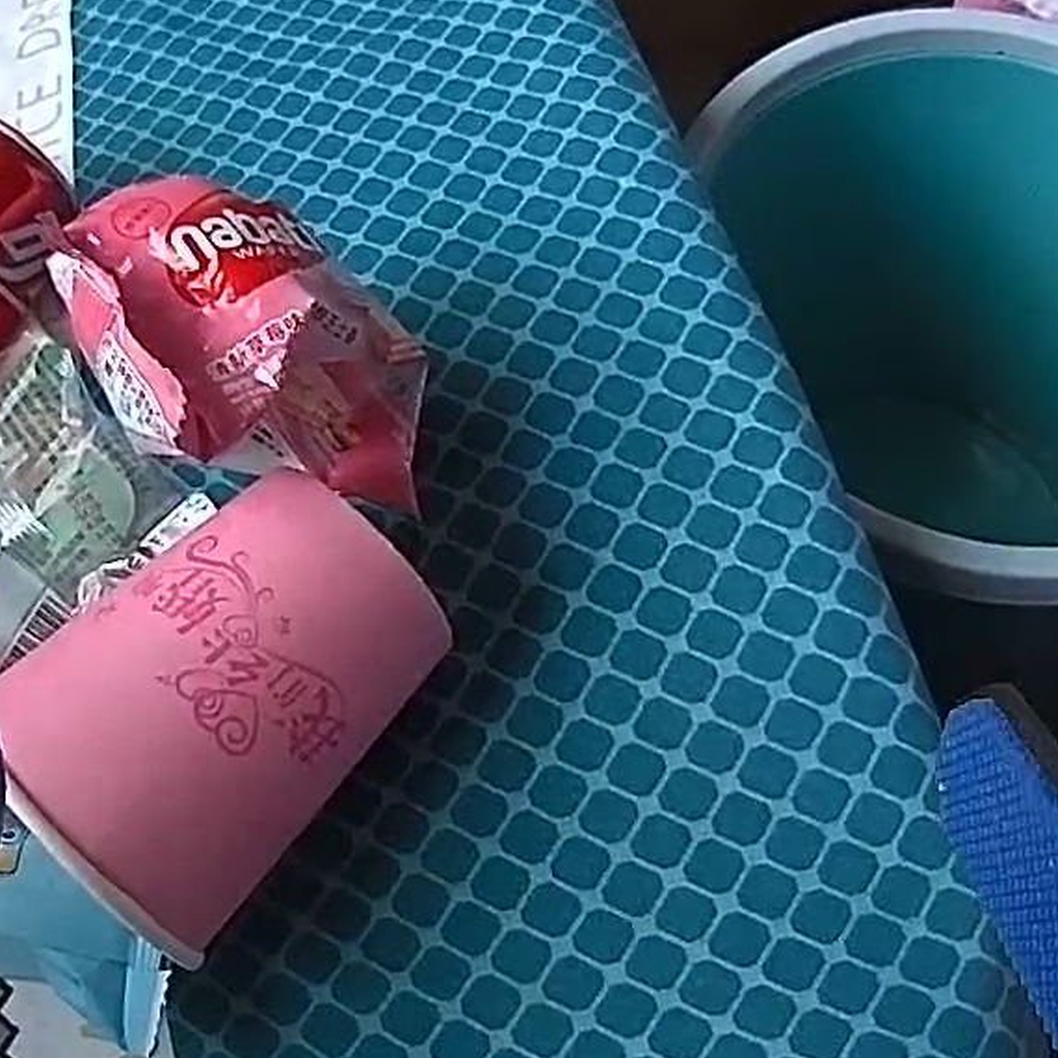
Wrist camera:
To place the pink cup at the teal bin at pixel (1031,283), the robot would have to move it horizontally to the right in the image.
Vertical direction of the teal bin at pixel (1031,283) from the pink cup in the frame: up
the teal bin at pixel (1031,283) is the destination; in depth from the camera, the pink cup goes farther
